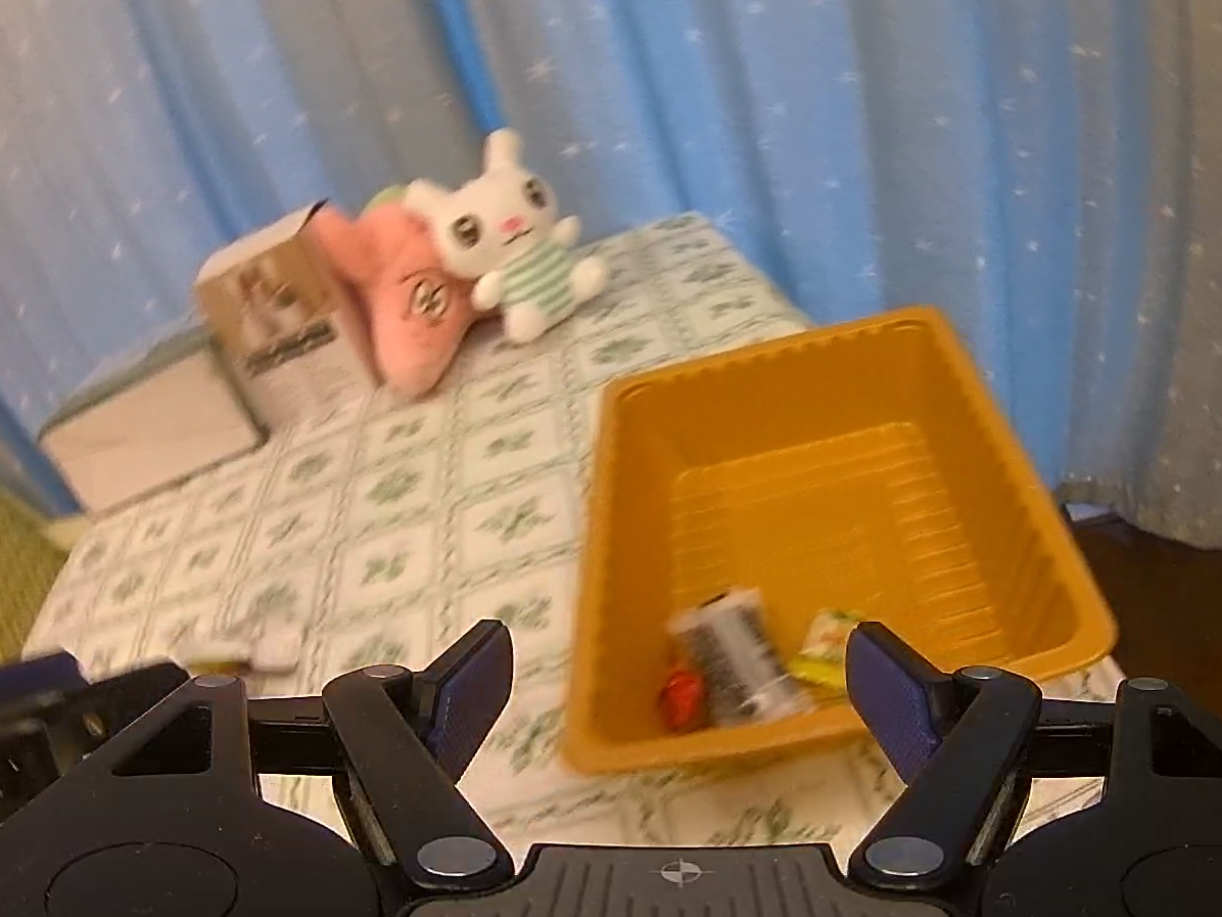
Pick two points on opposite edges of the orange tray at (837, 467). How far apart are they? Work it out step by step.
Actual size: about 21.3 cm
Edge pixels: (579, 596), (1039, 482)
Size in the image = sqrt((1039 - 579)^2 + (596 - 482)^2) = 474 px
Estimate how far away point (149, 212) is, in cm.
87.1
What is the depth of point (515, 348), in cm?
70.4
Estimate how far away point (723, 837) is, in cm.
29.6
